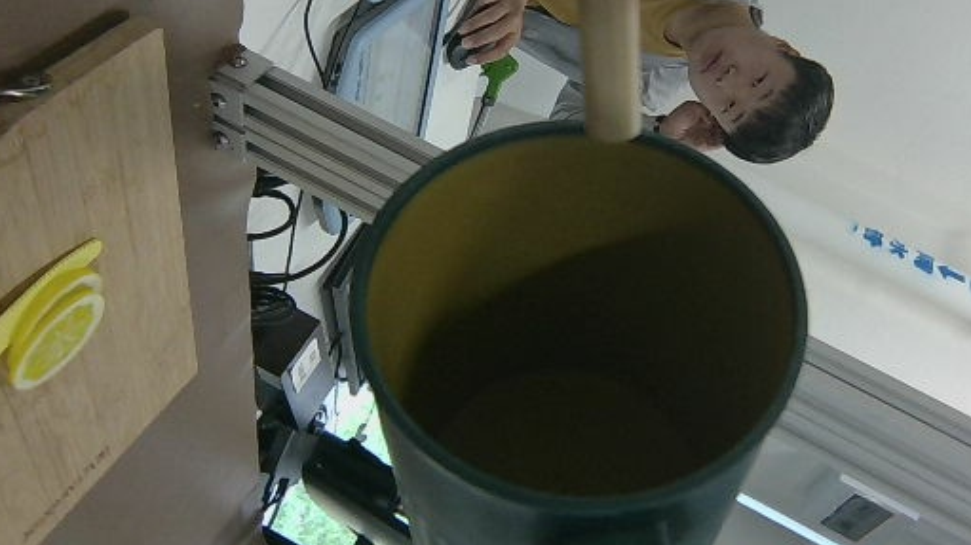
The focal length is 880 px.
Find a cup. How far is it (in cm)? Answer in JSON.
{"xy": [582, 316], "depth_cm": 20.9}
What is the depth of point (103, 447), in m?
0.572
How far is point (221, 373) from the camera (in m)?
0.732
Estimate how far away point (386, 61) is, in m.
0.973
